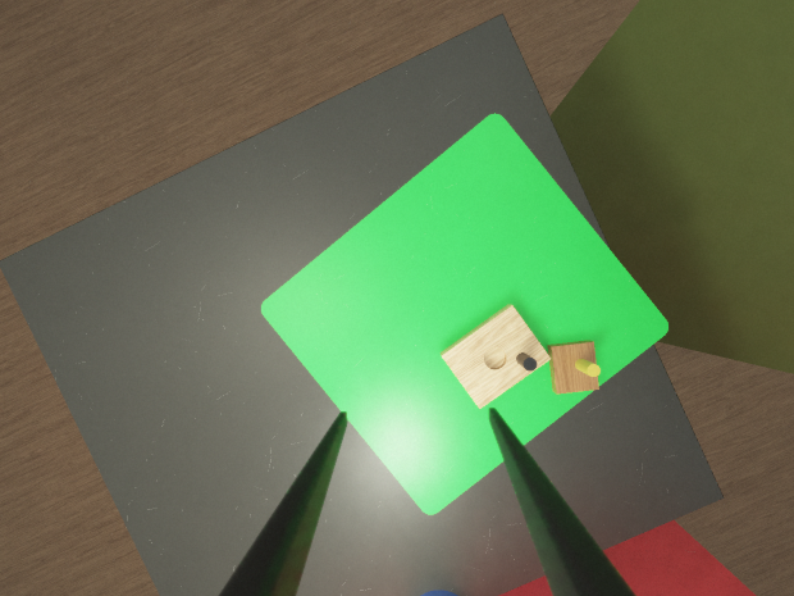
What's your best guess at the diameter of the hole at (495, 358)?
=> 1 inch
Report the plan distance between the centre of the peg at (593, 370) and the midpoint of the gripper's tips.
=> 9 inches
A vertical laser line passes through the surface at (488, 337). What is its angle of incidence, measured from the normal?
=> 0°
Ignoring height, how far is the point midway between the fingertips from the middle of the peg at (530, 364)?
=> 5 inches
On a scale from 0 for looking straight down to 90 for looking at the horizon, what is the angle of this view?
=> 4°
